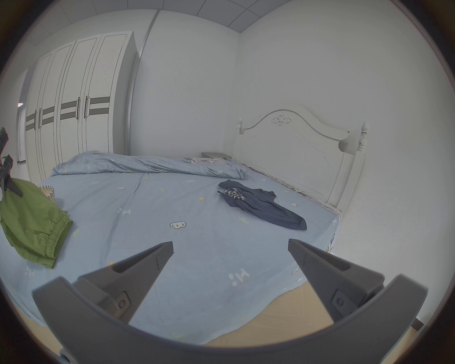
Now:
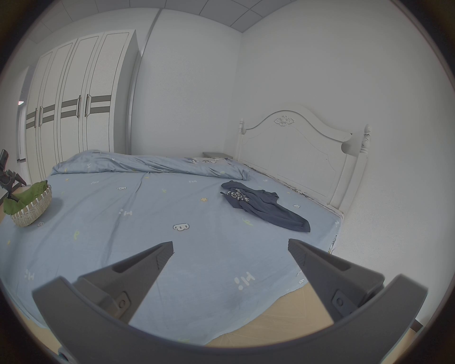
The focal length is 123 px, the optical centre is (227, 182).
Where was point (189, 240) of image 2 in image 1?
[185, 237]
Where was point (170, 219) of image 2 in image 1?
[168, 217]
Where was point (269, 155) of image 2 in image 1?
[267, 154]
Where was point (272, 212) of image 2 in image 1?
[268, 211]
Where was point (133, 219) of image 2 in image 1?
[132, 218]
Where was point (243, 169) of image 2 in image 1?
[241, 169]
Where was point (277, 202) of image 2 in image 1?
[274, 200]
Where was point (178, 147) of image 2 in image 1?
[177, 147]
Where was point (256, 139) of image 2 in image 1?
[254, 139]
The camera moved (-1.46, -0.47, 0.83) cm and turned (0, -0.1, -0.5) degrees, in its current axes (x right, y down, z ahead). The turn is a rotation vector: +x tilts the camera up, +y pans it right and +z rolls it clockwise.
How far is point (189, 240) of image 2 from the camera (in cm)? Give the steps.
Match in image 1: (185, 237)
Lens distortion: too large to triangulate
Estimated depth ≈ 33.3 cm
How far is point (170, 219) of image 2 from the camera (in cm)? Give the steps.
Match in image 1: (168, 217)
Lens distortion: too large to triangulate
Estimated depth ≈ 40.4 cm
